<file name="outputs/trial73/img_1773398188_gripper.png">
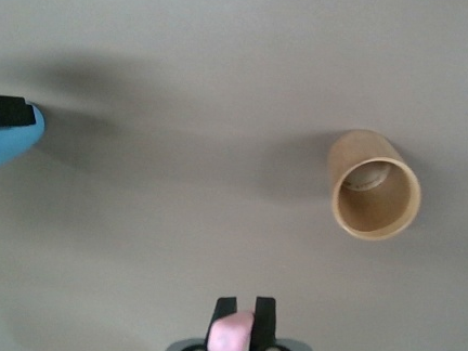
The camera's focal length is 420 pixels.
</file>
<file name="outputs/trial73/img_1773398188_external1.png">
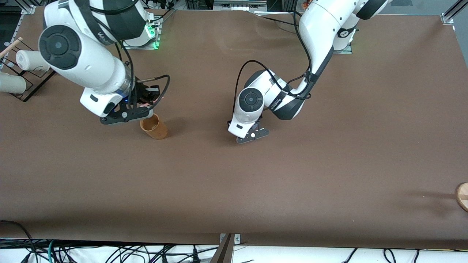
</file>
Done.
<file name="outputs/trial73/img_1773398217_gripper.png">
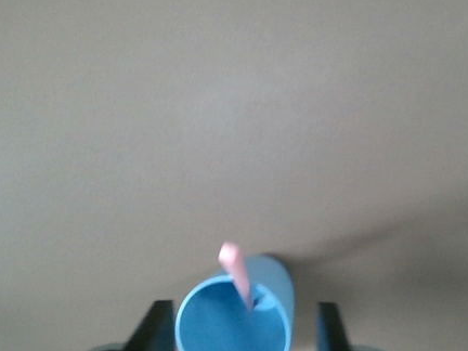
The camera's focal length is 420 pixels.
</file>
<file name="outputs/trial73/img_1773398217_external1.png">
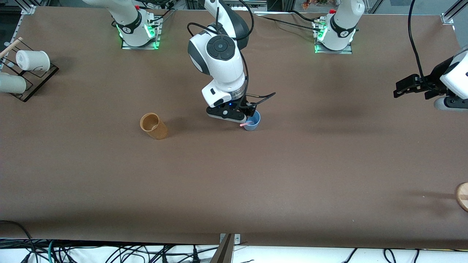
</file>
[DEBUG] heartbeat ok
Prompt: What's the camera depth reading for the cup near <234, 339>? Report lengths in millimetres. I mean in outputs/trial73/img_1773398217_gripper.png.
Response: 326 mm

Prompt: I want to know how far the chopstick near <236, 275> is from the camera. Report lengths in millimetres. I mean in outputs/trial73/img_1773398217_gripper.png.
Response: 243 mm

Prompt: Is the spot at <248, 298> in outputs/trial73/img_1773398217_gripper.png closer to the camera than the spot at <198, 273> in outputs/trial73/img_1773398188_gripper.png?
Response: Yep

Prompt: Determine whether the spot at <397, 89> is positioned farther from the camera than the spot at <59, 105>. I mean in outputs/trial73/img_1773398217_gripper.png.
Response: Nope

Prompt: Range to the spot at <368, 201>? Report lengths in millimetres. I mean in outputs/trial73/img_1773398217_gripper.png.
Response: 351 mm

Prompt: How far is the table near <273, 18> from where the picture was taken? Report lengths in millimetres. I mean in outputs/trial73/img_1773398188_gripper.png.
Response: 457 mm

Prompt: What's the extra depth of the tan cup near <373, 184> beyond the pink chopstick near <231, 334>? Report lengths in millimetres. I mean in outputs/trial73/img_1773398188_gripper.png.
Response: 343 mm

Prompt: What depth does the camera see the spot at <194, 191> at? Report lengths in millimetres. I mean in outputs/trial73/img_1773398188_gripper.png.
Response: 543 mm

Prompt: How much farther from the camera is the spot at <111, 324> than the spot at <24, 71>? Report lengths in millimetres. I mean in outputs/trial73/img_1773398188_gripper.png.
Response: 107 mm

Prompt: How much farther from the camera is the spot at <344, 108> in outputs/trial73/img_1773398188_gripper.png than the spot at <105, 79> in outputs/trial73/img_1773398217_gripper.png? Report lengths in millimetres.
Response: 73 mm

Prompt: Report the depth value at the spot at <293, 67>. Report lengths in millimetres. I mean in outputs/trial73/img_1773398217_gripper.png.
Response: 358 mm

